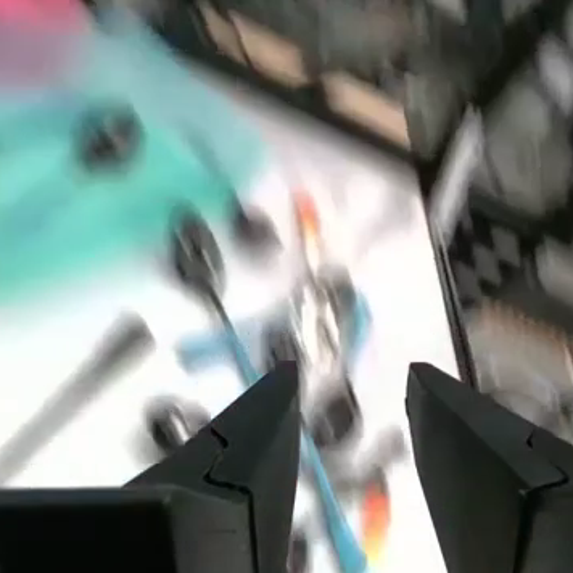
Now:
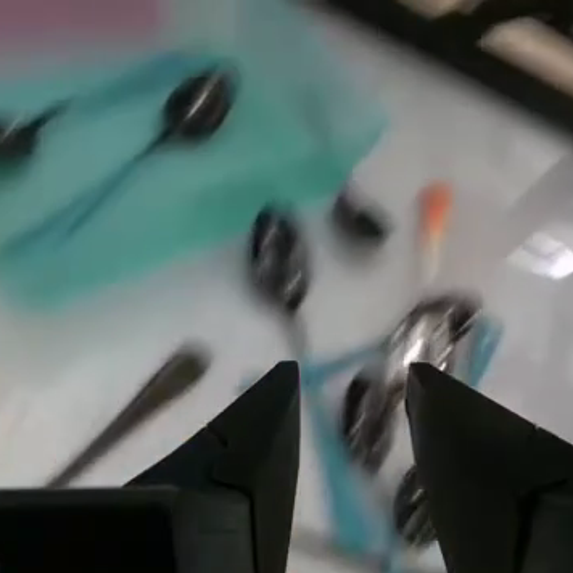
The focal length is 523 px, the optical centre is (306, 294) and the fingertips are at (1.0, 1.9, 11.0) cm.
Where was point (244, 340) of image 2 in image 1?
[173, 312]
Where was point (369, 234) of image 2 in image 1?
[261, 234]
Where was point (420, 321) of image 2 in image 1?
[313, 301]
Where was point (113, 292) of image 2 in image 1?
[58, 279]
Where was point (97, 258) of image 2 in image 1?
[42, 253]
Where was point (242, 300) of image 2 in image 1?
[166, 282]
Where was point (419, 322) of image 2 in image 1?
[311, 302]
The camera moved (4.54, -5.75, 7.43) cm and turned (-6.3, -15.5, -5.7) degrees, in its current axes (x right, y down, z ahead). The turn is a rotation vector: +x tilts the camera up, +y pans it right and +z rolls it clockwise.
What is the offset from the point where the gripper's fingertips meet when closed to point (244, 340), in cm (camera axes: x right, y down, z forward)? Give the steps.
In image 1: (173, 312)
Lens distortion: small
Without the rotation = (173, 312) rotated by (6.3, 15.5, 5.7) degrees = (319, 248)
Disparity in y = 248 - 340 = -92 px
Pixels from centre = 248 - 294 = -46 px
Depth = (focal length · move down - pixels from centre · move ahead) / disparity = (523 · (-5.75) - (-46) · 7.43) / (-92) = (-3007.25 - (-341.78)) / (-92) = -2665.47 / (-92) = 29.0 cm
Right of the camera = (x - centre x) · depth / focal length = (244 - 306) · 29.0 / 523 = -3.4 cm
Down from the camera = (y - centre y) · depth / focal length = (340 - 294) · 29.0 / 523 = 2.6 cm
Offset = (right, down, depth) - fingertips = (-3.4, 2.6, 29.0) - (1.0, 1.9, 11.0) = (-4.4, 0.7, 18.0) cm
Between the fingers? no
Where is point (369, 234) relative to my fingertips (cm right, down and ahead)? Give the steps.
In image 1: (261, 234)
Lens distortion: small
Without the rotation = (261, 234) rotated by (6.3, 15.5, 5.7) degrees = (414, 176)
Disparity in y = 176 - 234 = -58 px
Pixels from centre = 176 - 294 = -118 px
Depth = (focal length · move down - pixels from centre · move ahead) / disparity = (523 · (-5.75) - (-118) · 7.43) / (-58) = (-3007.25 - (-876.74)) / (-58) = -2130.51 / (-58) = 36.7 cm
Right of the camera = (x - centre x) · depth / focal length = (369 - 306) · 36.7 / 523 = 4.4 cm
Down from the camera = (y - centre y) · depth / focal length = (234 - 294) · 36.7 / 523 = -4.2 cm
Offset = (right, down, depth) - fingertips = (4.4, -4.2, 36.7) - (1.0, 1.9, 11.0) = (3.4, -6.1, 25.7) cm
Between the fingers? no
